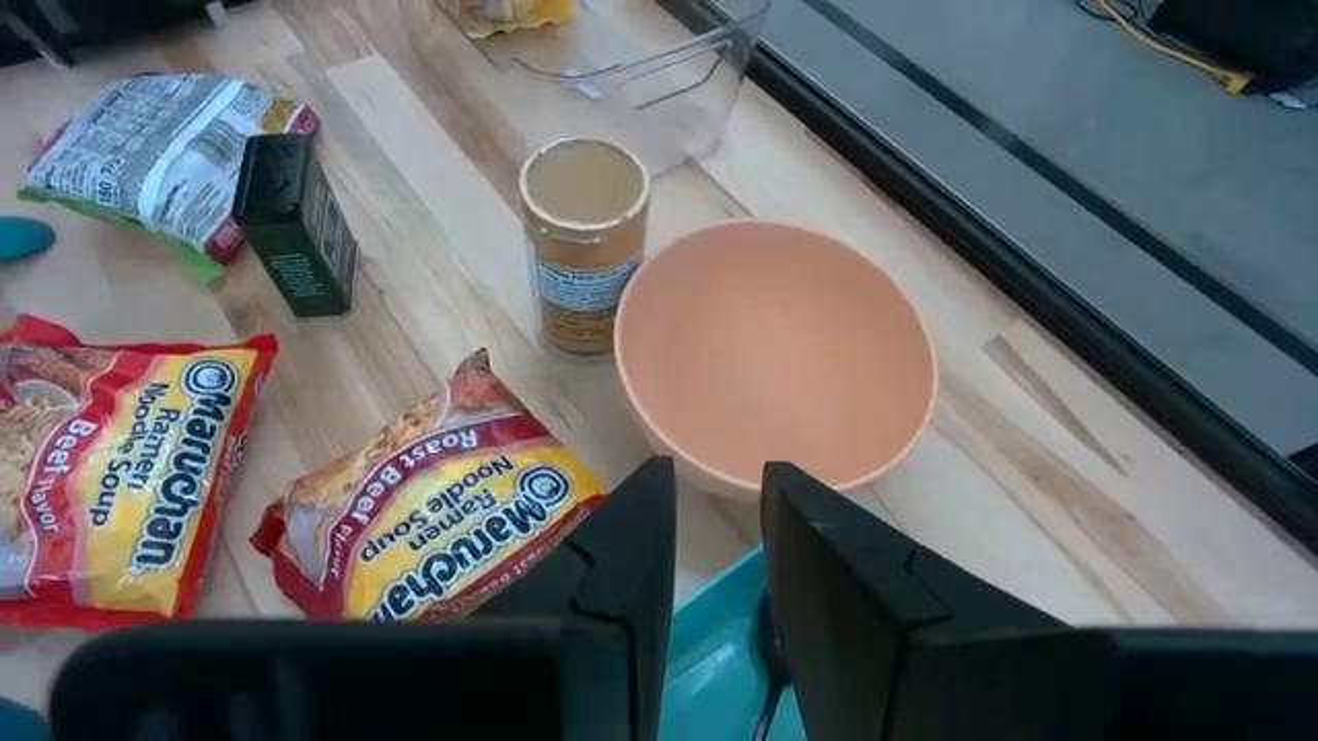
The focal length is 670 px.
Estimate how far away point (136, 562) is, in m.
0.27
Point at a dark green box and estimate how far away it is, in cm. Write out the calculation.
Pixel: (285, 206)
Opposite edges: (254, 136), (332, 313)
Span in pixels = sqrt((332 - 254)^2 + (313 - 136)^2) = 193 px
Actual span: about 9.6 cm
Depth = focal length * actual span / span in pixels = 670 * 9.6 / 193 = 33.3 cm
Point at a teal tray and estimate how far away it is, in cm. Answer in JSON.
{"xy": [715, 686], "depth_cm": 29.1}
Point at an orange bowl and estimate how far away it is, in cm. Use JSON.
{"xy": [775, 348], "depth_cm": 37.0}
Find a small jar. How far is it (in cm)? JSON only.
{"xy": [583, 182], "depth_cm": 30.6}
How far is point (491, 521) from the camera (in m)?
0.27
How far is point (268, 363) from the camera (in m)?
0.34
